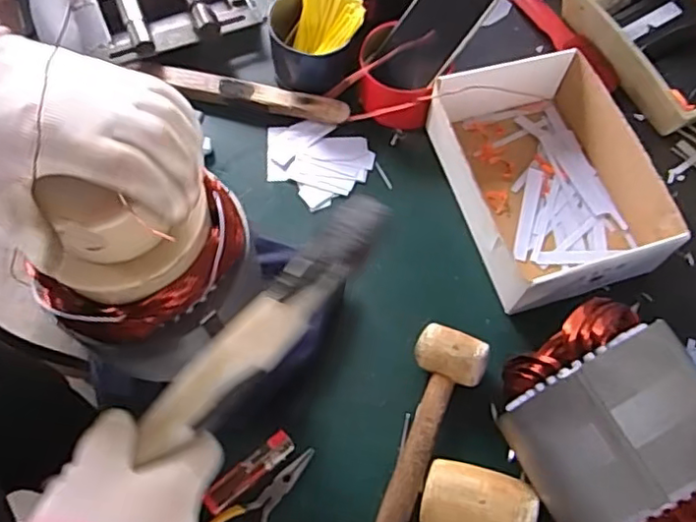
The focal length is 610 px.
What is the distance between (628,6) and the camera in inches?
29.32

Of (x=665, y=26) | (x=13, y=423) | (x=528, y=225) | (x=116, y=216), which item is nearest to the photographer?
(x=116, y=216)

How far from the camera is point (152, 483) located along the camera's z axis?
0.354 metres

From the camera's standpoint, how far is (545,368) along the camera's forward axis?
45.4 cm

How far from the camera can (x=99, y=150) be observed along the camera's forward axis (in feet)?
1.062

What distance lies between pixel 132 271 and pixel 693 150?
0.632m

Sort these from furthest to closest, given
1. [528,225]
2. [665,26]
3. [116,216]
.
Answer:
1. [665,26]
2. [528,225]
3. [116,216]

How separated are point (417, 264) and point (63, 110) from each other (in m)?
0.372

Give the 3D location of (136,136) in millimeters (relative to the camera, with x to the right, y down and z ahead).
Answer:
(-115, -68, 335)

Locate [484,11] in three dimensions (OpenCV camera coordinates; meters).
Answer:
(0.145, -0.266, 0.626)

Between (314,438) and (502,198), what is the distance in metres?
0.316

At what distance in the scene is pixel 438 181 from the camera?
660mm

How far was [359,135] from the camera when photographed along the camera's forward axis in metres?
0.689

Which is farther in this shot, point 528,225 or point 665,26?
point 665,26

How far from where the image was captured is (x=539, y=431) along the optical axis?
0.450m

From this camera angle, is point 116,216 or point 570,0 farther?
point 570,0

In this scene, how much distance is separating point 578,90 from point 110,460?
0.589 meters

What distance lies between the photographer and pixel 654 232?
0.603 metres

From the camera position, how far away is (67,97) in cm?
33.4

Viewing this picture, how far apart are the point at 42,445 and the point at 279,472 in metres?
0.222

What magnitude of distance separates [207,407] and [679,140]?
62.1 centimetres

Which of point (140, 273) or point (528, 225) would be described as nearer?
point (140, 273)

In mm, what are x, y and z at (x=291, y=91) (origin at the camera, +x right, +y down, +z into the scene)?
(-64, -193, 689)
